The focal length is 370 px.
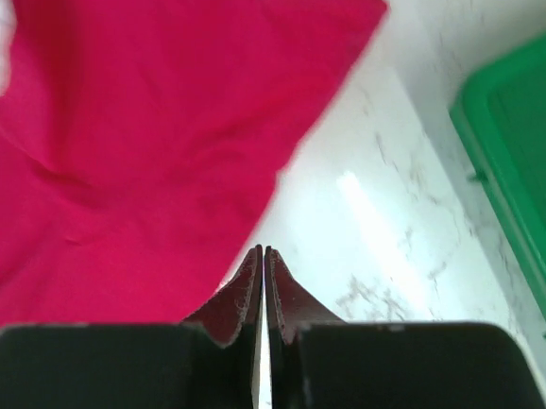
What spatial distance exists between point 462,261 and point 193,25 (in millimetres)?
247

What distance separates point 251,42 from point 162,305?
199 millimetres

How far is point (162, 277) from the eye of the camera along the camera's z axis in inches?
10.77

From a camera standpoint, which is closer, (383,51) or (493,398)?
(493,398)

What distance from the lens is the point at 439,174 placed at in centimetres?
25.4

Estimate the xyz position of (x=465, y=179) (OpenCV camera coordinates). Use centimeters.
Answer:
(13.2, -1.7, 25.4)

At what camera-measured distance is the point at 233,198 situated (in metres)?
0.261

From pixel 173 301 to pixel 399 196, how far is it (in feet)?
0.597

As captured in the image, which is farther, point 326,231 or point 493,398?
point 326,231

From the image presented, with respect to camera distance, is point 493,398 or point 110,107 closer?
point 493,398

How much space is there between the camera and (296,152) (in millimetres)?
258

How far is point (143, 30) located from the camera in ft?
0.807

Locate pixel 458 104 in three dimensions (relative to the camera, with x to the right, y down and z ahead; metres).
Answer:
(0.099, -0.053, 0.197)

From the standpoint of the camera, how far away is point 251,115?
0.251m

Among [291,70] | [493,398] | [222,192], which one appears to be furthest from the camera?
[222,192]

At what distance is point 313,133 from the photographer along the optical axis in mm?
255

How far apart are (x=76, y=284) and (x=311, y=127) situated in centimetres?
21.1

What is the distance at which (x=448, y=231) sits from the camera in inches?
10.22

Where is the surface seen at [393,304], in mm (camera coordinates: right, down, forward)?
(88, 73, 270)

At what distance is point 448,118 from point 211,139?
16.1cm

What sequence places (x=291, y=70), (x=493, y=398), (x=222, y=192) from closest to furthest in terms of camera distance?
(x=493, y=398)
(x=291, y=70)
(x=222, y=192)

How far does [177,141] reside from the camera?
0.844 ft

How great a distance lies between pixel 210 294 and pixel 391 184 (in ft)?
0.504
